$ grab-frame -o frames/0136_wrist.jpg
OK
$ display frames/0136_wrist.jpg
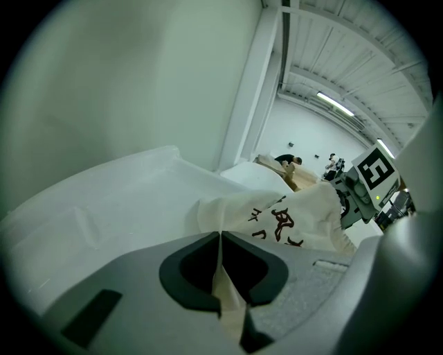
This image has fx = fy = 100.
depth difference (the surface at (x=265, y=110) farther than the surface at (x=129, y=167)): 141.4 cm
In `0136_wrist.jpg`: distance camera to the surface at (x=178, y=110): 38.6 cm
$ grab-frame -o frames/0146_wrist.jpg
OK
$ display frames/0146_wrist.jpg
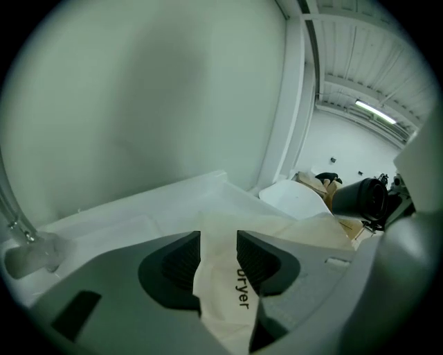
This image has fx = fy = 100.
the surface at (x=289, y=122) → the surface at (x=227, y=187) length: 94.7 cm
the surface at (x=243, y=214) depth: 28.4 cm
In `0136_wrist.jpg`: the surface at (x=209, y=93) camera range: 51.3 cm
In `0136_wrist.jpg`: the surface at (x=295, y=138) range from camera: 324.8 cm
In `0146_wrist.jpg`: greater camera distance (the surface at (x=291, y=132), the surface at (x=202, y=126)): the surface at (x=291, y=132)
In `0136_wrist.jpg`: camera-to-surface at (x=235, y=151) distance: 107.3 cm
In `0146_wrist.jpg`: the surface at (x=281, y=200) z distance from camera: 133.9 cm
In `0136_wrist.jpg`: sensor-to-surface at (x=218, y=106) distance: 66.0 cm
